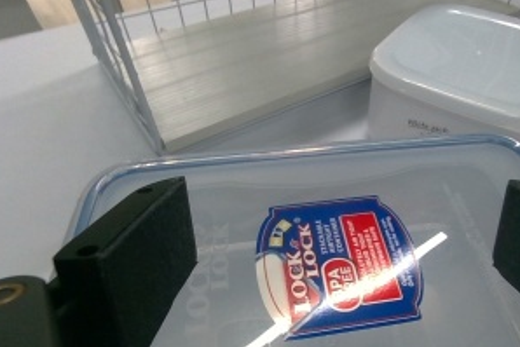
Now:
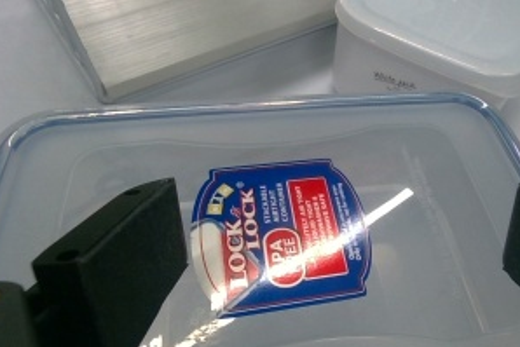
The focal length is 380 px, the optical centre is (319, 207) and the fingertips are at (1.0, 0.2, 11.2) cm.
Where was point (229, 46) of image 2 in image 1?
[272, 102]
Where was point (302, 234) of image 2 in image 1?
[357, 263]
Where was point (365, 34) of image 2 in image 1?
[395, 84]
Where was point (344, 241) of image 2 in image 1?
[396, 269]
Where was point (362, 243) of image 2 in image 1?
[413, 270]
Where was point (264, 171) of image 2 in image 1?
[318, 208]
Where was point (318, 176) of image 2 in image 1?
[368, 211]
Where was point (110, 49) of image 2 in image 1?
[169, 110]
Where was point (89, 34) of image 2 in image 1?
[150, 98]
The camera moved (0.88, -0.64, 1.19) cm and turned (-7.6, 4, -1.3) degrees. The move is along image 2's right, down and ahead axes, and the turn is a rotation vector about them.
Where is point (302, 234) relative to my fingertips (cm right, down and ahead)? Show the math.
In image 1: (357, 263)
Lens distortion: small
Without the rotation = (357, 263) rotated by (7.6, -4, 1.3) degrees = (329, 213)
Disparity in x = 329 - 302 = 27 px
Pixels from centre = 329 - 319 = 10 px
Depth = (focal length * move right - pixels from centre * move ahead) / disparity = (380 * 0.88 - 10 * 1.19) / 27 = (334.4 - 11.9) / 27 = 322.5 / 27 = 11.9 cm
Right of the camera = (x - centre x) * depth / focal length = (302 - 319) * 11.9 / 380 = -0.5 cm
Down from the camera = (y - centre y) * depth / focal length = (234 - 207) * 11.9 / 380 = 0.8 cm
Offset = (right, down, depth) - fingertips = (-0.5, 0.8, 11.9) - (1.0, 0.2, 11.2) = (-1.5, 0.6, 0.7) cm
Between the fingers? maybe
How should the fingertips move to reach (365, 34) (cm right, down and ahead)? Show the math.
In image 1: (395, 84)
Lens distortion: small, but the shift is too small to rely on once the turn is undone
Depth by eye ~ 20.1 cm
Right of the camera ~ 2.5 cm
Down from the camera ~ -9.3 cm
Offset = (right, down, depth) - fingertips = (2.5, -9.3, 20.1) - (1.0, 0.2, 11.2) = (1.5, -9.5, 8.9) cm
Between the fingers? no
